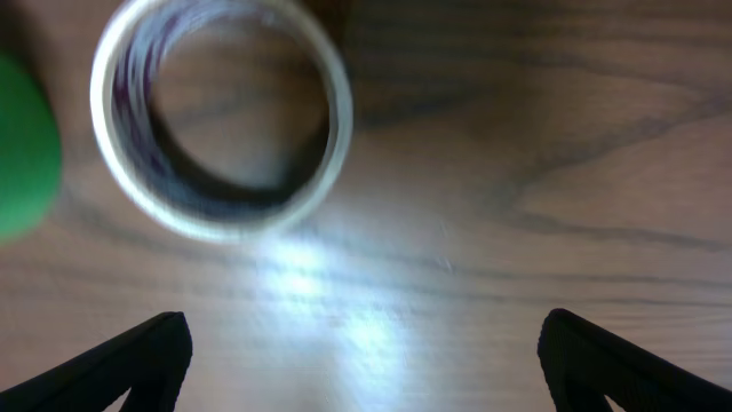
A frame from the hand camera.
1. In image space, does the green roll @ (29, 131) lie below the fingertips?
No.
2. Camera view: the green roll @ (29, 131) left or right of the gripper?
Left.
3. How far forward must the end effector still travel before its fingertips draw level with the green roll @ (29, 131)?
6.5cm.
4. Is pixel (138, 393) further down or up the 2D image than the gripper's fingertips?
Down.
